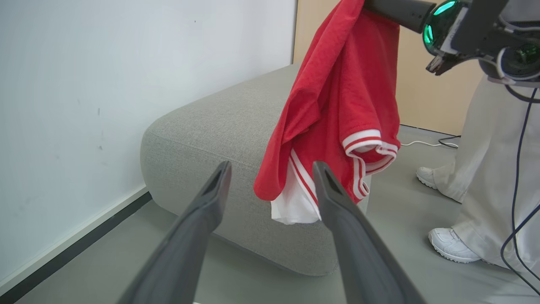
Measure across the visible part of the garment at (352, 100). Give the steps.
Actual span ~ 26.2 cm
Edge pixels: (301, 222), (386, 20)
Apparent span = sqrt((386 - 301)**2 + (222 - 20)**2) = 219 px
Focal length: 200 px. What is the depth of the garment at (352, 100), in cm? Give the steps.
Depth = focal length * actual span / apparent span = 200 * 26.2 / 219 = 23.9 cm
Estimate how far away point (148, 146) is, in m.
0.48
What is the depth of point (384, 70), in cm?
22.8
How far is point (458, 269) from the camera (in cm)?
55.4
